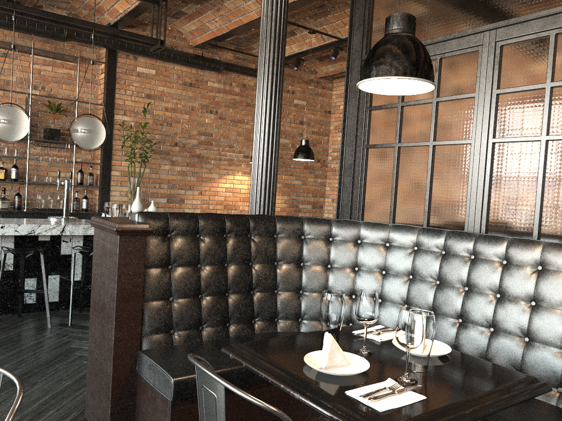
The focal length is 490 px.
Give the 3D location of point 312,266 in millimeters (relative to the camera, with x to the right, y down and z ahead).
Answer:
(198, 355, 3104)

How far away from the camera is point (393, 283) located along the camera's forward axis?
9.65 ft

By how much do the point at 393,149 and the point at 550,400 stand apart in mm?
2040

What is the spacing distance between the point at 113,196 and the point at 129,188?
15.2 inches

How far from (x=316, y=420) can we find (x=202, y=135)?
573cm

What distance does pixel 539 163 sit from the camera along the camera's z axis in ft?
9.16

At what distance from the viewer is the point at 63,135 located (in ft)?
22.4

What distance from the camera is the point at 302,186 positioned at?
8933 millimetres

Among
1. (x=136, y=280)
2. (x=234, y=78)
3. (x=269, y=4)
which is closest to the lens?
(x=136, y=280)

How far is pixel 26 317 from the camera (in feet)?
15.3

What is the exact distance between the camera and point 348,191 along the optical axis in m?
4.05

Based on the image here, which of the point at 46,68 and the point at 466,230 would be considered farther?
the point at 46,68

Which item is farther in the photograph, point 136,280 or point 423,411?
point 136,280

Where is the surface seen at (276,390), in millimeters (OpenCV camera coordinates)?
(-21, 936, 2534)

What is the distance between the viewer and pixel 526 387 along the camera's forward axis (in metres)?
1.68

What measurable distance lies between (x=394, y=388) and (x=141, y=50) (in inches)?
250

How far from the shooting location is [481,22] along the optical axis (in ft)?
10.3

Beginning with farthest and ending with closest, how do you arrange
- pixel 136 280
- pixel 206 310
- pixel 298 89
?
1. pixel 298 89
2. pixel 206 310
3. pixel 136 280

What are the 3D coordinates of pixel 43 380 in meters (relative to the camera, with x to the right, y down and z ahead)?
(-1.59, 1.14, 3.25)

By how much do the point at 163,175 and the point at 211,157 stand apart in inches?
34.1

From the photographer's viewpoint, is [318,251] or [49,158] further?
[49,158]

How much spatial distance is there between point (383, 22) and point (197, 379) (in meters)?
3.25

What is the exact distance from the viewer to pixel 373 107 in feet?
12.6
